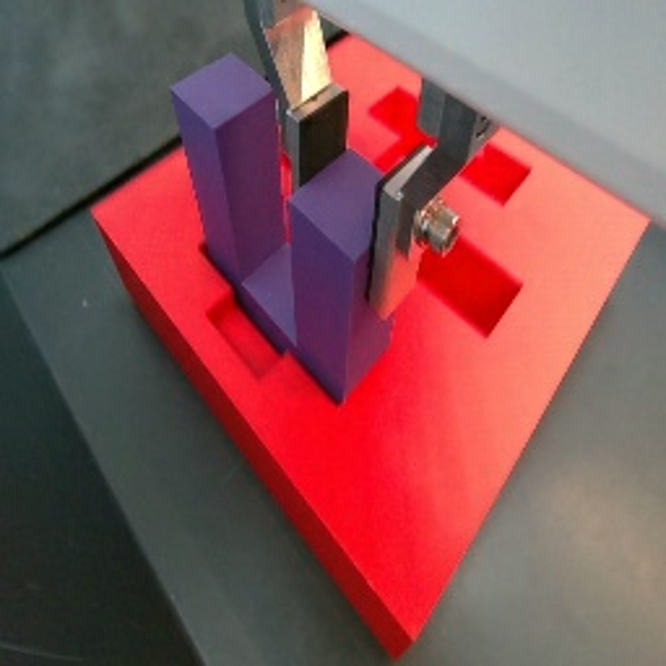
At what distance from the camera does the spot at pixel (643, 594) appear, in centimetres?
18.5 cm, roughly.
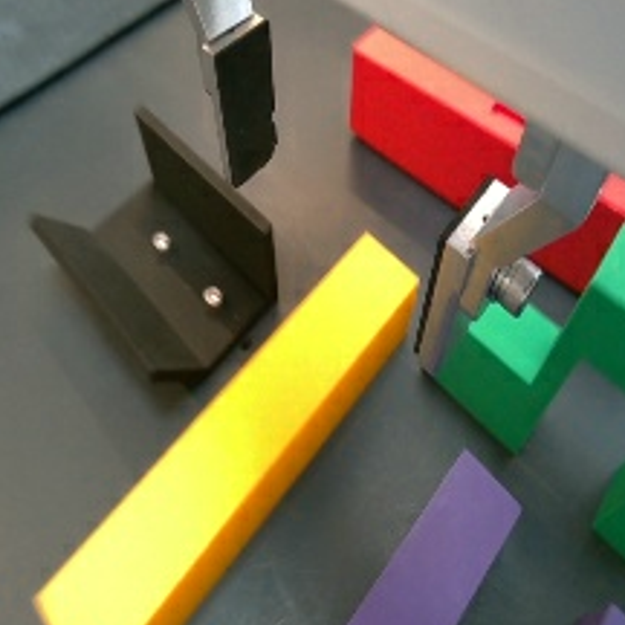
At what distance from the camera does the spot at pixel (620, 299) appear, in centimetres?
15.3 cm, roughly.
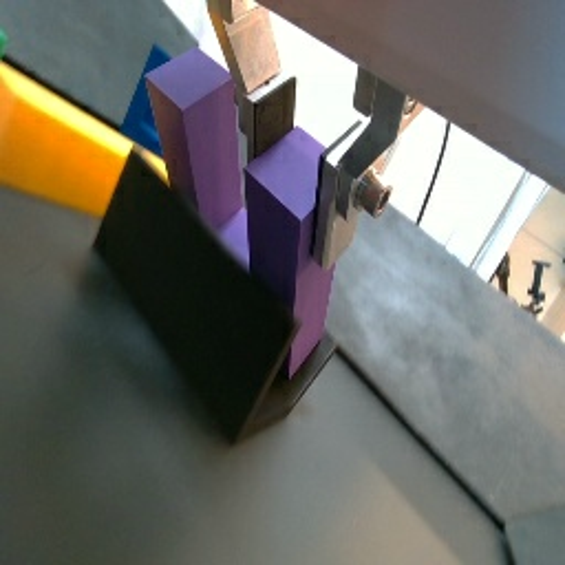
At what distance from the camera does the spot at pixel (47, 345) appear, in centimetres?
12.0 cm, roughly.
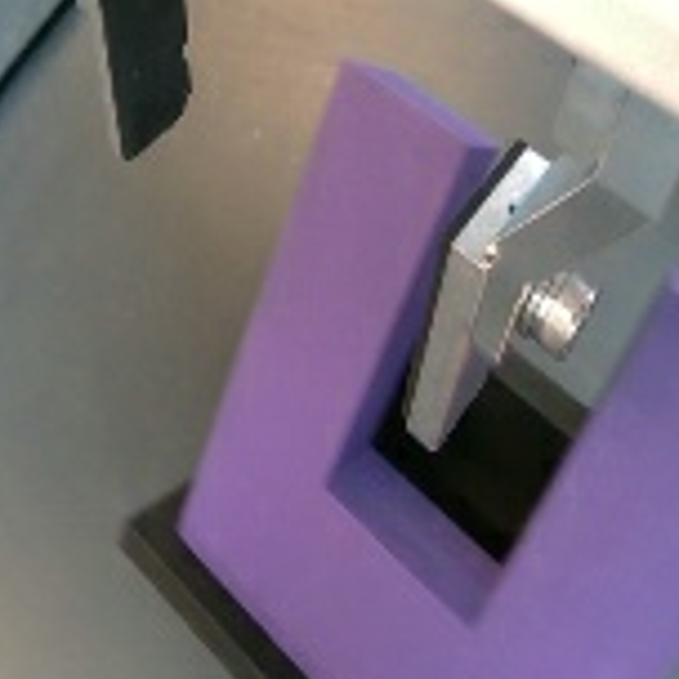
At what distance from the camera does the spot at pixel (154, 33) appear, in centimetres?
15.1 cm, roughly.
